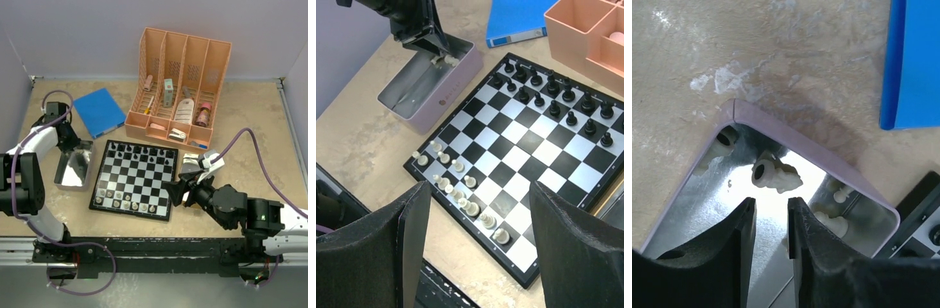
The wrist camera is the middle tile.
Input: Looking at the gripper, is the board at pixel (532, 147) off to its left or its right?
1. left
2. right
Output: 2
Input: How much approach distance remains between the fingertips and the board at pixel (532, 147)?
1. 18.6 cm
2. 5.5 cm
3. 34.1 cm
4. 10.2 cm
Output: 1
